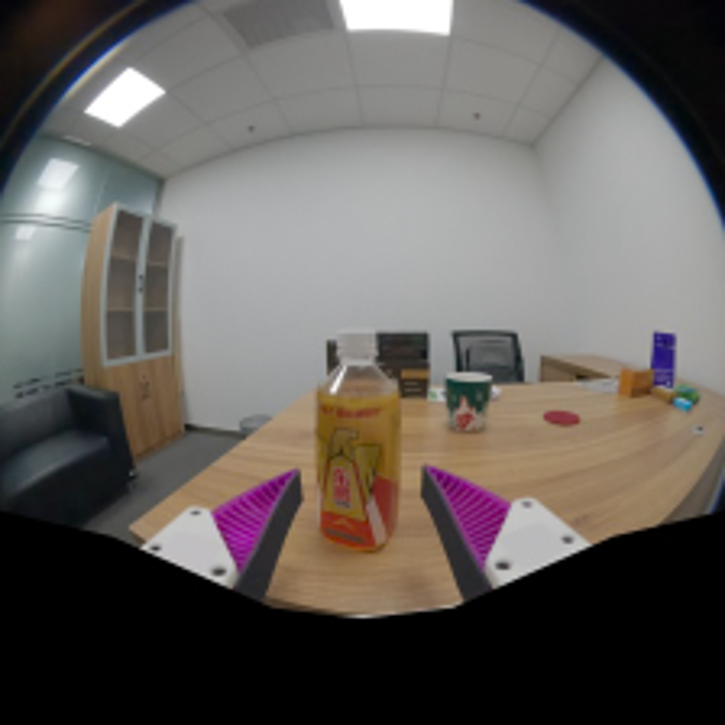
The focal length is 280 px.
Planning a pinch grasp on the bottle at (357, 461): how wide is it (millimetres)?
~59 mm
